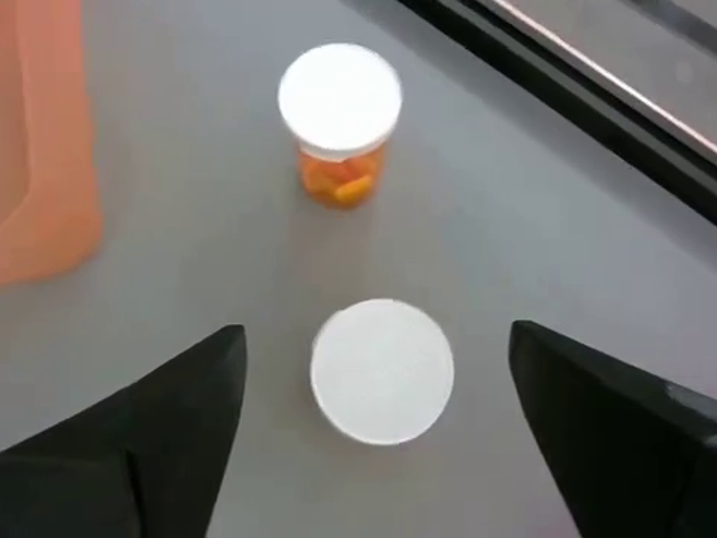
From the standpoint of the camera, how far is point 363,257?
0.670 ft

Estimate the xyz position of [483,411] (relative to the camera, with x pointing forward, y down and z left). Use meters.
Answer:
(0.185, 0.054, -0.047)

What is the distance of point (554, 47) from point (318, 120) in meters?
0.131

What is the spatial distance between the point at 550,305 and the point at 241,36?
187 mm

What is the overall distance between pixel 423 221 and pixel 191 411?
5.71 inches

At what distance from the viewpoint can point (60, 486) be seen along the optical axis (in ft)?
0.146

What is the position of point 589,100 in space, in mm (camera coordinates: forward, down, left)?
(219, -75, -103)

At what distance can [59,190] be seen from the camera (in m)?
0.210

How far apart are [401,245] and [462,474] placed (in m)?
0.091

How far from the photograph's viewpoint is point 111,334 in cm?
20.3

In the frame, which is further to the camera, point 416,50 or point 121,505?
point 416,50

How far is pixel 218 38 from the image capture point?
0.231 metres

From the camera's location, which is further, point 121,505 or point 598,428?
point 598,428

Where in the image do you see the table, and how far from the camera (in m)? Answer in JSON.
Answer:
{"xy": [166, 344], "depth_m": 0.201}

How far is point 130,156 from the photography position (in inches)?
8.70

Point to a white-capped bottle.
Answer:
(383, 371)

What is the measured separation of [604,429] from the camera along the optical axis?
0.250 feet

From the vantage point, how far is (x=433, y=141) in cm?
21.1

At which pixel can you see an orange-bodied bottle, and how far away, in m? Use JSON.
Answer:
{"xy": [341, 127], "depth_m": 0.164}

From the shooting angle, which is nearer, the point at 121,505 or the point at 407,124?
the point at 121,505
